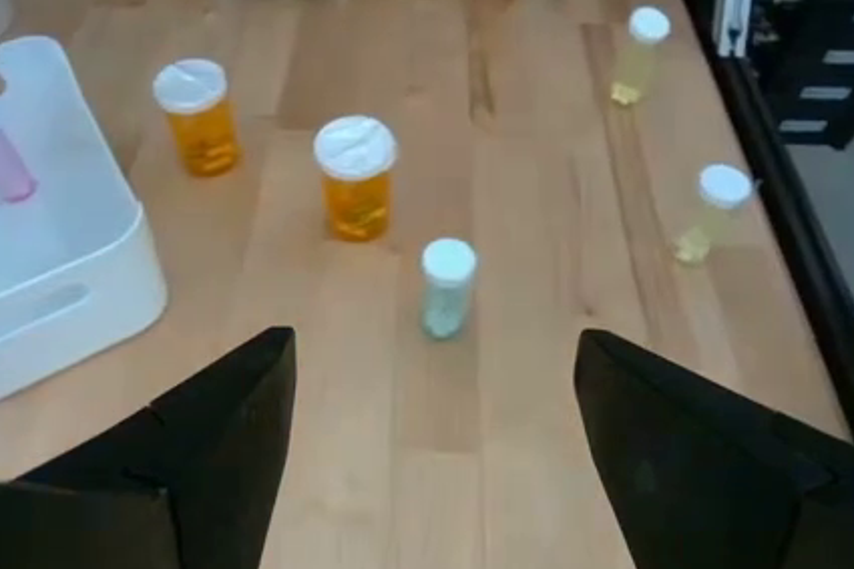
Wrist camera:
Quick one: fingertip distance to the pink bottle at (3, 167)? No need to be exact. about 15 inches
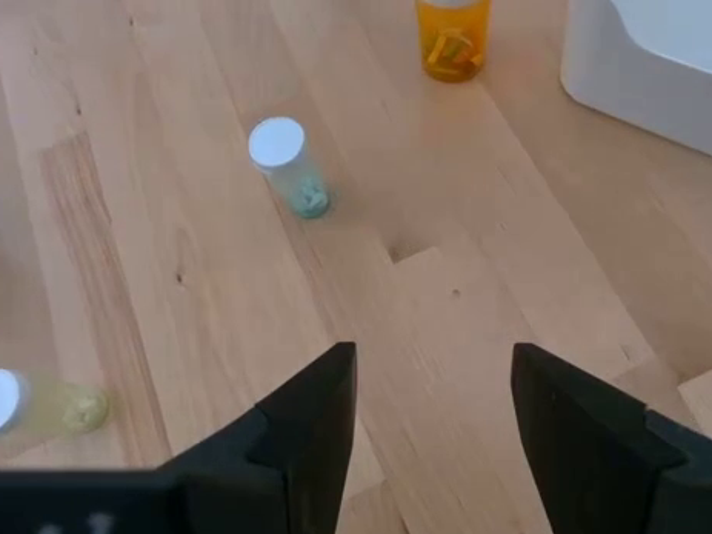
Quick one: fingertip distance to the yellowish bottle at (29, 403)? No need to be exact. about 8 inches
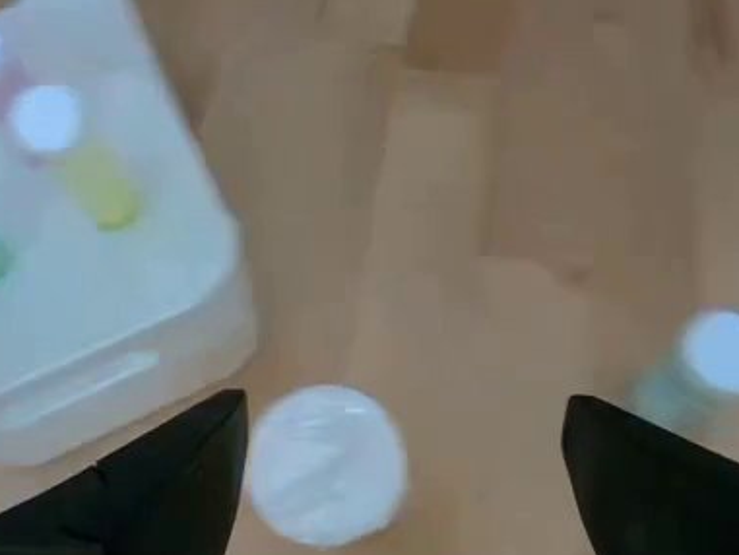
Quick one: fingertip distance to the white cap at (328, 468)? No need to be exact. about 3 inches
